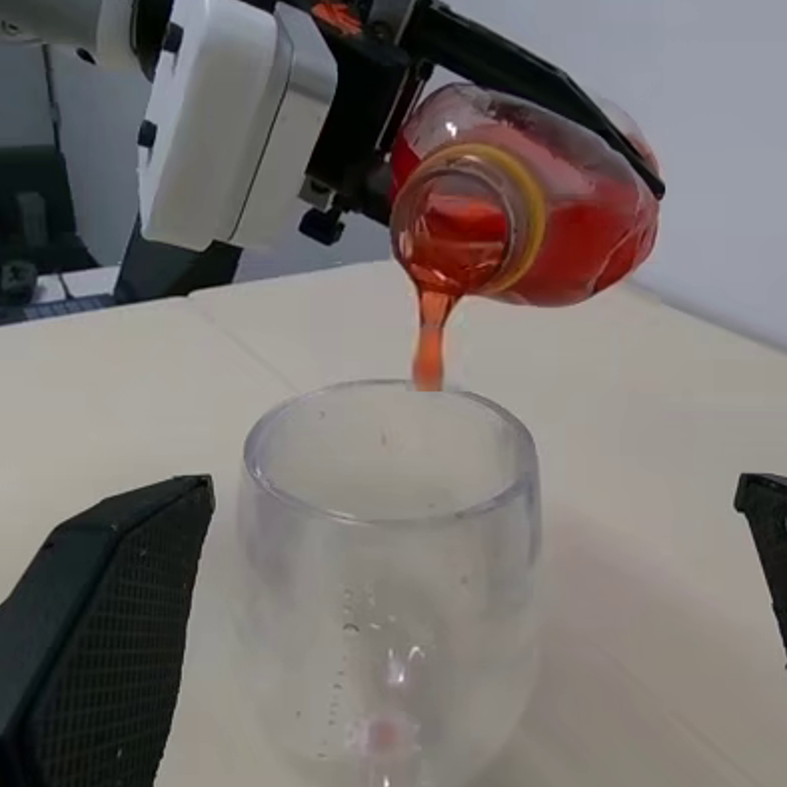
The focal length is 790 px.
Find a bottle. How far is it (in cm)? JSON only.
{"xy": [518, 208], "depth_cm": 17.8}
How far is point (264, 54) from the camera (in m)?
0.138
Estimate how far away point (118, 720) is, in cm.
7.2
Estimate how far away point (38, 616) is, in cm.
6.5
